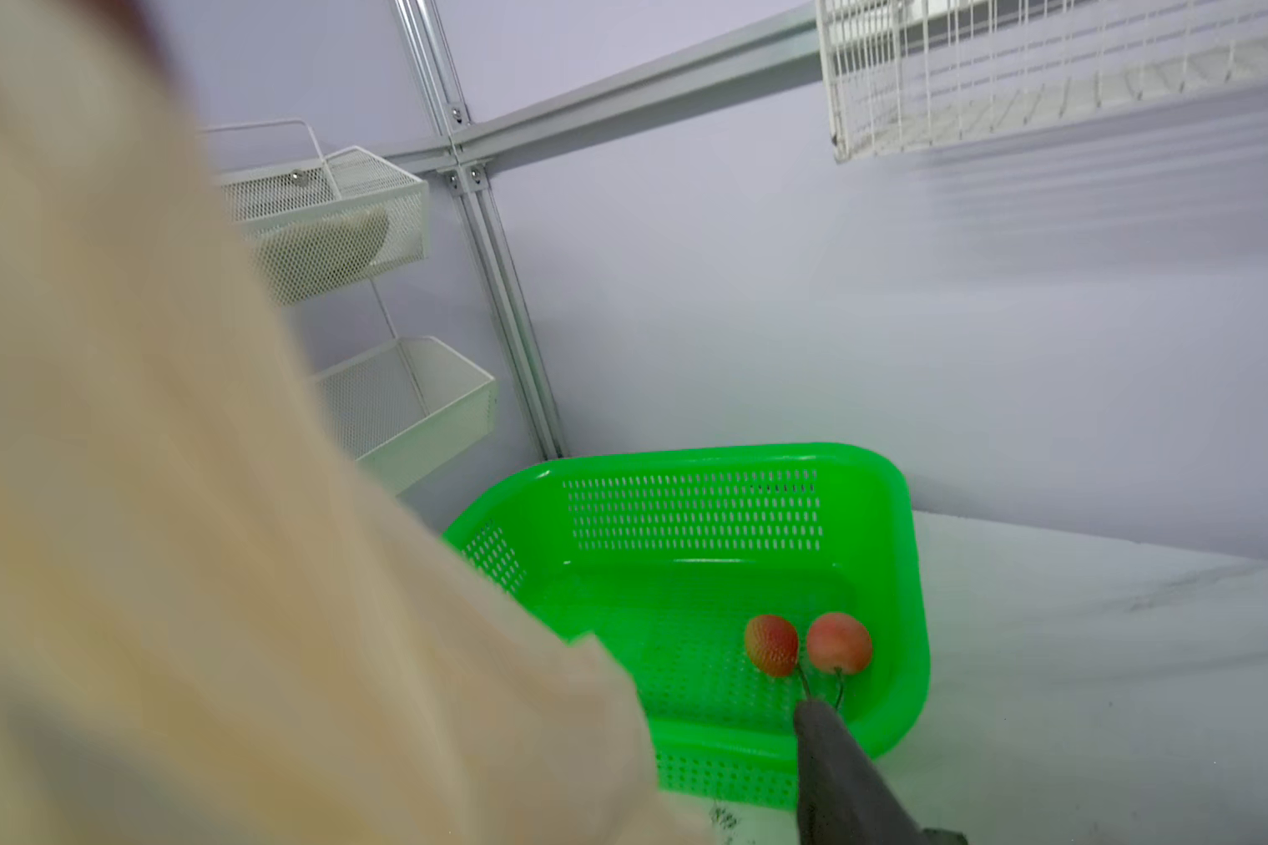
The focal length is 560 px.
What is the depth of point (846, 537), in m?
0.463
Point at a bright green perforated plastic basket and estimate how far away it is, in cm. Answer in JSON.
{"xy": [699, 516], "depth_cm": 51.1}
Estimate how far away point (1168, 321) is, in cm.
38.7
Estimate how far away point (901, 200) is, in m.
0.444
